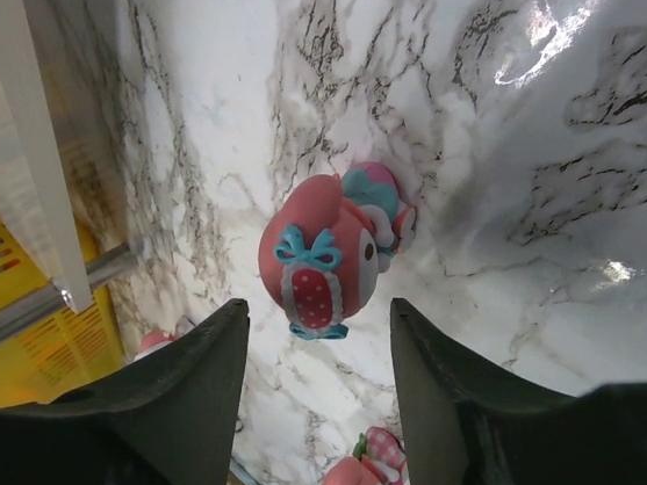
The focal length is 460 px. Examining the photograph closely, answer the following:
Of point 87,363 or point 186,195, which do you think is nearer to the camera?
point 186,195

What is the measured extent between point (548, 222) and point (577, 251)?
0.037 ft

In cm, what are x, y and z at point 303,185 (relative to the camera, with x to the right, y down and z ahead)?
(-0.6, -1.7, 13.6)

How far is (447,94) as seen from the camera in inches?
5.11

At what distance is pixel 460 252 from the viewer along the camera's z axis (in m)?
0.156

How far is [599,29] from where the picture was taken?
0.097 metres

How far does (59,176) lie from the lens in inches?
10.14

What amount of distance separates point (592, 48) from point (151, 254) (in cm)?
36.0

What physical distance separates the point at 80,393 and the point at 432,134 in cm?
11.4

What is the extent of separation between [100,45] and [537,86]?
24.3 centimetres

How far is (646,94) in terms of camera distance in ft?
0.318

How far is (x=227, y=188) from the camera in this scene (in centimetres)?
24.5

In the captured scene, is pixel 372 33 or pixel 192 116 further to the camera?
pixel 192 116

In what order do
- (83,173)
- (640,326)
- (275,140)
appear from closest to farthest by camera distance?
(640,326) < (275,140) < (83,173)

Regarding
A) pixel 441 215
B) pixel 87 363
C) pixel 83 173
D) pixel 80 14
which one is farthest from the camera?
pixel 87 363

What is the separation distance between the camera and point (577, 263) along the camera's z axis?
12.8cm

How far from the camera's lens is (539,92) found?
11.2 cm

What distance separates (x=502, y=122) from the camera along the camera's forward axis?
12.2cm

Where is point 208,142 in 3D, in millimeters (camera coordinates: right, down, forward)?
(-58, -51, 233)

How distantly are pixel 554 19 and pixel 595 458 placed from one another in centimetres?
10.0

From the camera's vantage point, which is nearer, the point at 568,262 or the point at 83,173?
the point at 568,262

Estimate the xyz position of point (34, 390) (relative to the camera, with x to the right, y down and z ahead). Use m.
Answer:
(-0.369, 0.189, 0.585)

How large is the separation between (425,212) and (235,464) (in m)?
0.566
